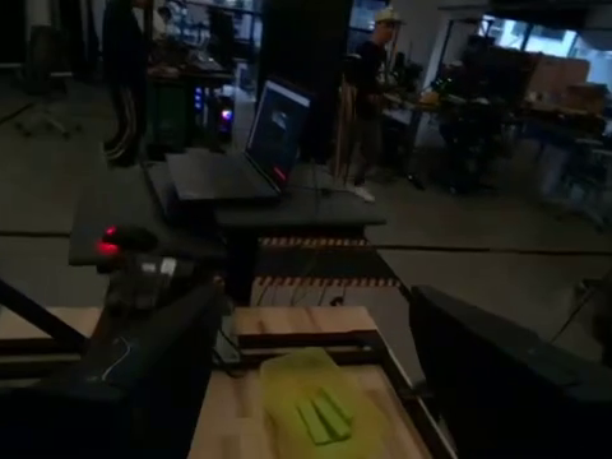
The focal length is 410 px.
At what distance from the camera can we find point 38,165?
11.506ft

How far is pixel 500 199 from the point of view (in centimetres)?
480.3

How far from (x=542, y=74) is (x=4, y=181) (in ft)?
17.575

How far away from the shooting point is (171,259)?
42.0 cm

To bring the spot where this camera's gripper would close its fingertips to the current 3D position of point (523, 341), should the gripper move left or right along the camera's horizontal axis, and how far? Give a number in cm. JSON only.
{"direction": "right", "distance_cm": 3.6}

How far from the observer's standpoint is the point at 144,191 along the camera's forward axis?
119.1 centimetres

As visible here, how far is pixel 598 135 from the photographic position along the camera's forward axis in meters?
4.514

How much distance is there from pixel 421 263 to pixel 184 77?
2588 mm

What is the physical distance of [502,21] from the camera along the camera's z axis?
4769 mm

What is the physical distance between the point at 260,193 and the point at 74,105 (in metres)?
4.735

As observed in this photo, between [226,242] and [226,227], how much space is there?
0.199ft

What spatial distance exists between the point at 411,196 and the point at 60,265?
10.870 feet

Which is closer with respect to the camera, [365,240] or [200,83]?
[365,240]

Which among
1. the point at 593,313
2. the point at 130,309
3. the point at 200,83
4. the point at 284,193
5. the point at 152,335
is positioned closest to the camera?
the point at 152,335

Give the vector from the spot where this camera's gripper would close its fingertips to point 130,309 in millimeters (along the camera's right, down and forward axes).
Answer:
(-139, 43, 202)

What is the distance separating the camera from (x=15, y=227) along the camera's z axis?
256.4 cm

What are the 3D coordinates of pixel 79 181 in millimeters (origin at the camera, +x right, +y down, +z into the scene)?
(-1906, -402, 3343)

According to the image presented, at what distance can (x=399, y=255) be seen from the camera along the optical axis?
3140 millimetres

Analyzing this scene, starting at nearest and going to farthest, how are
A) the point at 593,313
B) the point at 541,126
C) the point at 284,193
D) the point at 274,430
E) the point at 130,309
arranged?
the point at 130,309
the point at 274,430
the point at 284,193
the point at 593,313
the point at 541,126

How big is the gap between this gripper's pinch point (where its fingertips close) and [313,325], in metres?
0.792

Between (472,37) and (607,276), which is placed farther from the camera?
(472,37)

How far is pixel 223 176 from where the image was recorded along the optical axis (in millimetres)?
1106

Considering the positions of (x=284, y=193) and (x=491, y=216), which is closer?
(x=284, y=193)

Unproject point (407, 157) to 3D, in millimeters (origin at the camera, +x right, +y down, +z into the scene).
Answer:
(1197, -857, 5031)

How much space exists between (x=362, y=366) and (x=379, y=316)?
1.643 metres

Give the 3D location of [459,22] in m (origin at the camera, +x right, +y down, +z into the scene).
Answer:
(1.747, -2.367, 4.845)

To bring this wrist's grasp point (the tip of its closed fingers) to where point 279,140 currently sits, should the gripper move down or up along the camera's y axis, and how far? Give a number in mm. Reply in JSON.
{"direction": "up", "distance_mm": 253}
